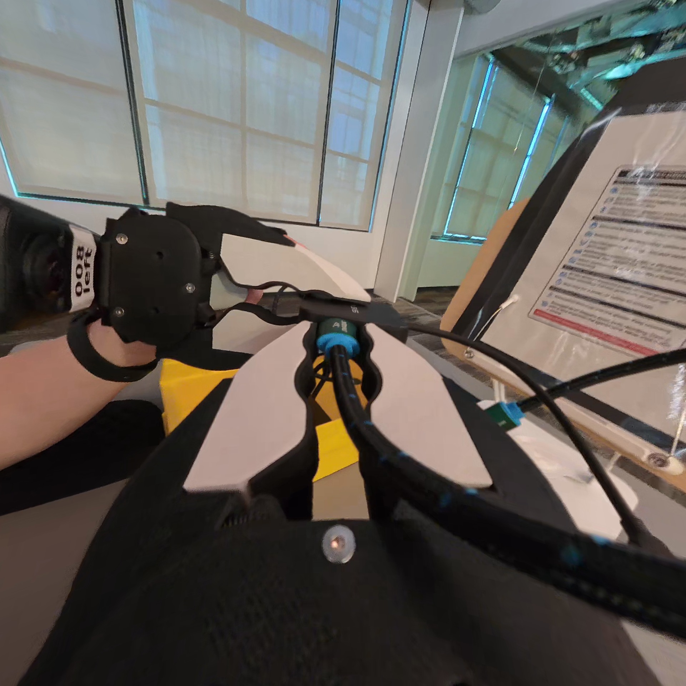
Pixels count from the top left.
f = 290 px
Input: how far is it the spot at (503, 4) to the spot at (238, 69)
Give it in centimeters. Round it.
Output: ~220 cm.
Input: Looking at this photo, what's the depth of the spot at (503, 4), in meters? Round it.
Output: ~2.33 m.
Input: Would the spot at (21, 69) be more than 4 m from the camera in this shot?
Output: No.
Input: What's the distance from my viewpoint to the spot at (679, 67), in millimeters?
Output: ~348 mm.
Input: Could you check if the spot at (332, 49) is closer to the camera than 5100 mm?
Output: Yes.
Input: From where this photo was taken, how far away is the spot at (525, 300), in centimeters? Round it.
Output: ~36 cm.
